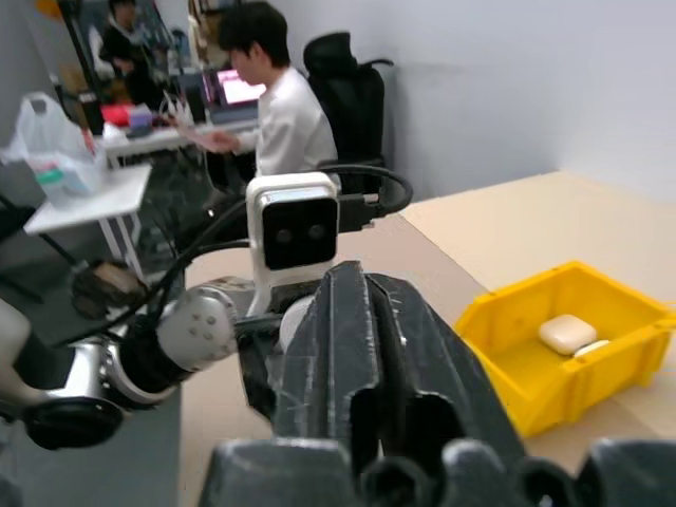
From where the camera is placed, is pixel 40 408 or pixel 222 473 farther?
pixel 40 408

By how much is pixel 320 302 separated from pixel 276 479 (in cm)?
3.4

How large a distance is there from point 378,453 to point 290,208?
0.152 m

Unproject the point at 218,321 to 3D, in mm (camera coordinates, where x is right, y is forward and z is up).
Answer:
(-80, 293, -48)

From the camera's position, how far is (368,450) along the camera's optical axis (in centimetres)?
6.4

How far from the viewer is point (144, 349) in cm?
30.8

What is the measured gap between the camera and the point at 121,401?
319 mm

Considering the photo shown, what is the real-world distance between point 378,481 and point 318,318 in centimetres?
2.8

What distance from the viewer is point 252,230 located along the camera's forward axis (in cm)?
21.5

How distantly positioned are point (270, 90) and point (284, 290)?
1.135m

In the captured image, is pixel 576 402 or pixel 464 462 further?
pixel 576 402

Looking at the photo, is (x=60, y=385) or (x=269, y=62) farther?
(x=269, y=62)

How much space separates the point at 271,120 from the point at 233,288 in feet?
3.297

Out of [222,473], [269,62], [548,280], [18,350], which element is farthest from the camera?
[269,62]

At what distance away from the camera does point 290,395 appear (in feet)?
0.204

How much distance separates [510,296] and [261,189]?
11.01 inches

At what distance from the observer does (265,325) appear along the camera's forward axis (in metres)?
0.214

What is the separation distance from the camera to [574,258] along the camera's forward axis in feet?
1.884

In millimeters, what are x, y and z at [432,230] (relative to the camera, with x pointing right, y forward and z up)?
(165, 686, 36)

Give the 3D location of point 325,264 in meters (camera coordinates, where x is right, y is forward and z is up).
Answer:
(-0.003, 0.232, -0.007)

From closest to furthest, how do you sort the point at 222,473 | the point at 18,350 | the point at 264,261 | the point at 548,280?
the point at 222,473, the point at 264,261, the point at 18,350, the point at 548,280

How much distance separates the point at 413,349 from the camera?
0.220ft

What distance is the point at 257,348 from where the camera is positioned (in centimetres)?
20.3
